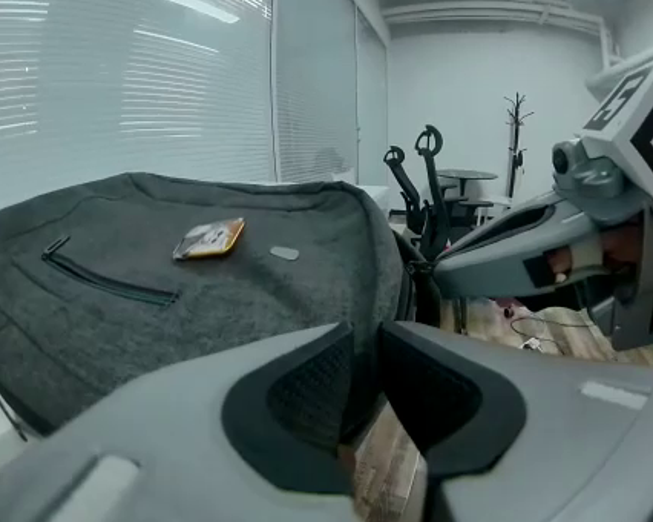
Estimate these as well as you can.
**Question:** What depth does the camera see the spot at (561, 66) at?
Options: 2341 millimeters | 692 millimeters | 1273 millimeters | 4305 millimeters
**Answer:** 1273 millimeters

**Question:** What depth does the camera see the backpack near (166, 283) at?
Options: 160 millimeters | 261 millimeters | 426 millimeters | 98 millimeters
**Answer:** 160 millimeters

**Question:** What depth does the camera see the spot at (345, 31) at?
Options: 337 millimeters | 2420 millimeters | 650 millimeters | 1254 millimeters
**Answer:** 1254 millimeters

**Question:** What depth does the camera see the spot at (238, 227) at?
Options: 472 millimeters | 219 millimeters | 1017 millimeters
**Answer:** 219 millimeters

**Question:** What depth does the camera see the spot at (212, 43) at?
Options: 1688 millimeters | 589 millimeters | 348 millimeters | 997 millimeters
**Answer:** 589 millimeters

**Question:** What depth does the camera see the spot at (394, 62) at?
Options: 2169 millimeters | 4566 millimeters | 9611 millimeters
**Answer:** 2169 millimeters

